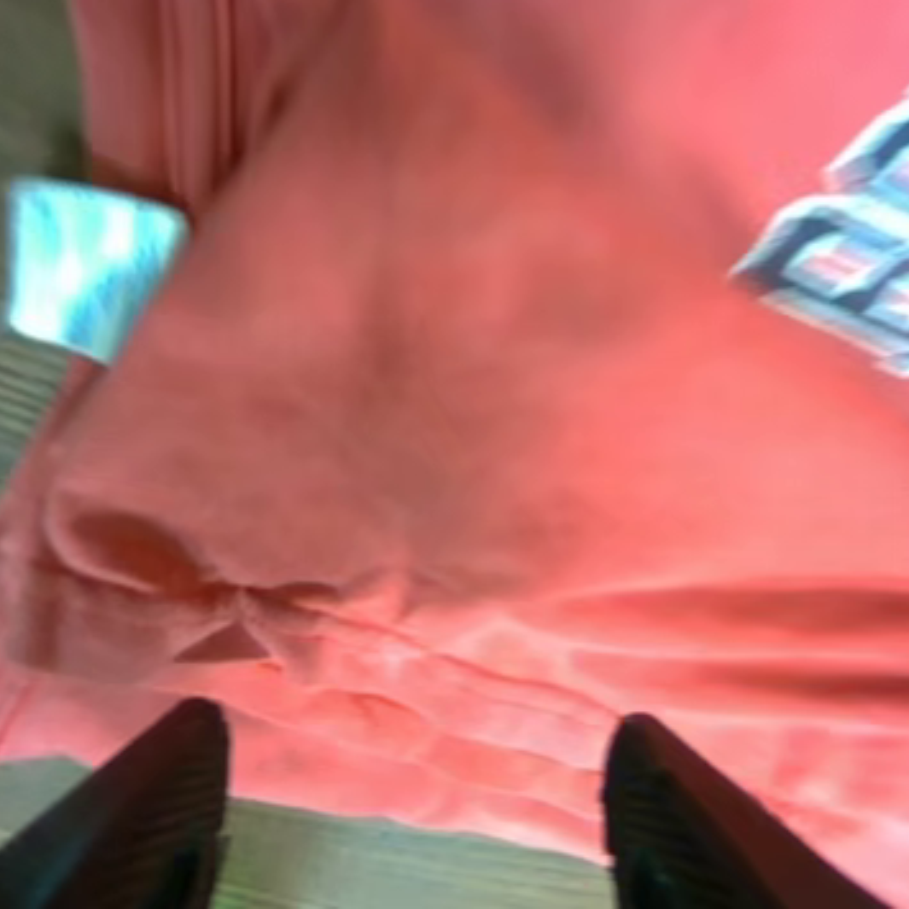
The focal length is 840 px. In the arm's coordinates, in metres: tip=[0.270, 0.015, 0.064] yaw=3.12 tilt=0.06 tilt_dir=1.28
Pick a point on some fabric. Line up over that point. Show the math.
Fabric: pixel (503, 477)
Going straight down, the gripper lands at: (426, 432)
Offset right in the image ≈ 0.015 m
Offset up in the image ≈ -0.009 m
Image right, in the arm's axes = (cos(yaw), sin(yaw)) = (cos(3.12), sin(3.12)) = (-1.000, 0.022)
Image up, in the arm's axes = (-sin(yaw), cos(yaw)) = (-0.022, -1.000)
Move = offset right · image right + offset up · image up = 0.015 · (-1.000, 0.022) + (-0.009) · (-0.022, -1.000) = (-0.015, 0.009) m
Goal = tip + move = (0.270, 0.015) + (-0.015, 0.009) = (0.255, 0.024) m
Length of the move = √((-0.015)² + 0.009²) = 0.017 m
Lined up before moving (within 0.02 m)? 0.017 < 0.02, so yes
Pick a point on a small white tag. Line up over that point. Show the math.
Small white tag: pixel (98, 239)
Going straight down, the gripper lands at: (426, 432)
Offset right in the image ≈ -0.056 m
Offset up in the image ≈ 0.038 m
Image right, in the arm's axes = (cos(yaw), sin(yaw)) = (cos(3.12), sin(3.12)) = (-1.000, 0.022)
Image up, in the arm's axes = (-sin(yaw), cos(yaw)) = (-0.022, -1.000)
Move = offset right · image right + offset up · image up = -0.056 · (-1.000, 0.022) + 0.038 · (-0.022, -1.000) = (0.055, -0.039) m
Goal = tip + move = (0.270, 0.015) + (0.055, -0.039) = (0.325, -0.024) m
Length of the move = √(0.055² + (-0.039)²) = 0.067 m
Lined up before moving (within 0.02 m)? 0.067 ≥ 0.02, so no
